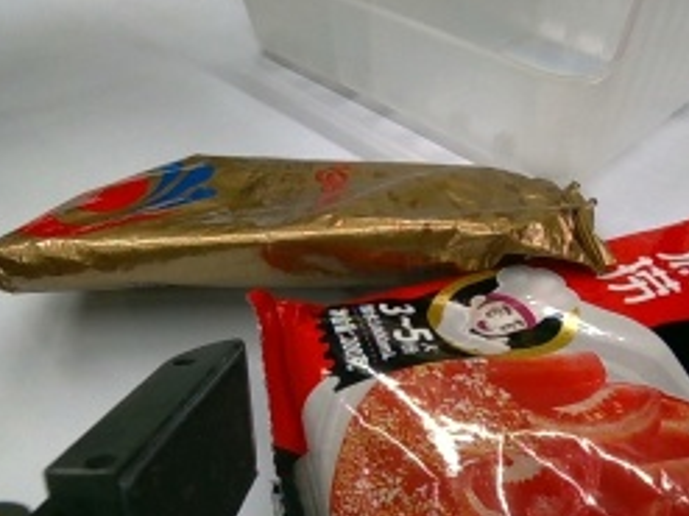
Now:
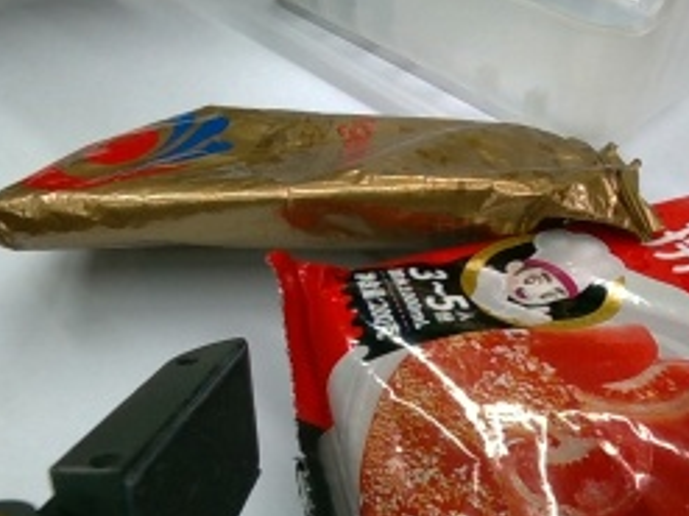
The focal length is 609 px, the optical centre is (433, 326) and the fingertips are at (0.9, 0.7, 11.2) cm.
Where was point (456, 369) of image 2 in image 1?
[419, 396]
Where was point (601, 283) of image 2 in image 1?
[557, 314]
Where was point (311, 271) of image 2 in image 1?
[288, 308]
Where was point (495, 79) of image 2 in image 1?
[466, 124]
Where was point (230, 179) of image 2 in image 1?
[213, 224]
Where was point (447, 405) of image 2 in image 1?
[410, 430]
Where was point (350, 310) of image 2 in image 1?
[323, 344]
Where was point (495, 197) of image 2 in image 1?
[458, 236]
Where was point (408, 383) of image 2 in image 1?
[375, 410]
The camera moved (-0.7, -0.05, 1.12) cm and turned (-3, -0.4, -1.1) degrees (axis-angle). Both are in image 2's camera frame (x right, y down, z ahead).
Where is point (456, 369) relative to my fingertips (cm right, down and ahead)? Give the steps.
Same point in image 1: (419, 396)
Lens distortion: small
Without the rotation = (419, 396) rotated by (3, 0.4, 1.1) degrees = (422, 364)
Shift in x = 422 - 456 = -34 px
Pixels from centre = 422 - 433 = -11 px
Depth = (focal length * move right - pixels from centre * move ahead) / shift = (609 * (-0.7) - (-11) * 1.12) / (-34) = (-426.3 - (-12.32)) / (-34) = -413.98 / (-34) = 12.2 cm
Right of the camera = (x - centre x) * depth / focal length = (456 - 433) * 12.2 / 609 = 0.5 cm
Down from the camera = (y - centre y) * depth / focal length = (369 - 326) * 12.2 / 609 = 0.9 cm
Offset = (right, down, depth) - fingertips = (0.5, 0.9, 12.2) - (0.9, 0.7, 11.2) = (-0.4, 0.2, 1.0) cm
If I closed now, would that point be between the fingertips? maybe
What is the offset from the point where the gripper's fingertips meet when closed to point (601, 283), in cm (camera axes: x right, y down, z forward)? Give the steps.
Same point in image 1: (557, 314)
Lens distortion: small
Without the rotation = (557, 314) rotated by (3, 0.4, 1.1) degrees = (562, 284)
Shift in x = 562 - 601 = -39 px
Pixels from centre = 562 - 433 = 129 px
Depth = (focal length * move right - pixels from centre * move ahead) / shift = (609 * (-0.7) - 129 * 1.12) / (-39) = (-426.3 - 144.48) / (-39) = -570.78 / (-39) = 14.6 cm
Right of the camera = (x - centre x) * depth / focal length = (601 - 433) * 14.6 / 609 = 4.0 cm
Down from the camera = (y - centre y) * depth / focal length = (283 - 326) * 14.6 / 609 = -1.0 cm
Offset = (right, down, depth) - fingertips = (4.0, -1.0, 14.6) - (0.9, 0.7, 11.2) = (3.1, -1.7, 3.4) cm
If I closed now, would that point be between the fingertips? no
